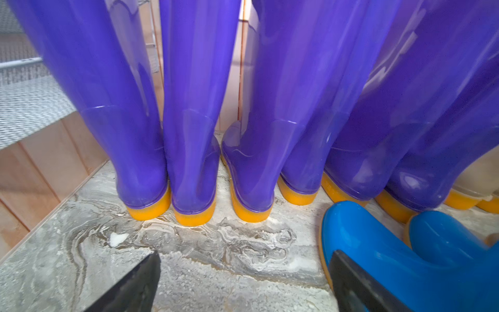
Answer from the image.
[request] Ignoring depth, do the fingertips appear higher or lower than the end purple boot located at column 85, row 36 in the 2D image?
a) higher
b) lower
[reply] b)
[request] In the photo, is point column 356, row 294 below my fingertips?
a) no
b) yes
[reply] b)
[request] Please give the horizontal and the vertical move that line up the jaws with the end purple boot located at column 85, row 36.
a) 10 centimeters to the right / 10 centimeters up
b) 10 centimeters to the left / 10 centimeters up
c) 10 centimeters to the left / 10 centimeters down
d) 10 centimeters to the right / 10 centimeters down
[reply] b)
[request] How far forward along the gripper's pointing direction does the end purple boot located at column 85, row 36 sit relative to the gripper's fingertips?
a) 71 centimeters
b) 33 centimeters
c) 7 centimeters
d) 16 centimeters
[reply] c)
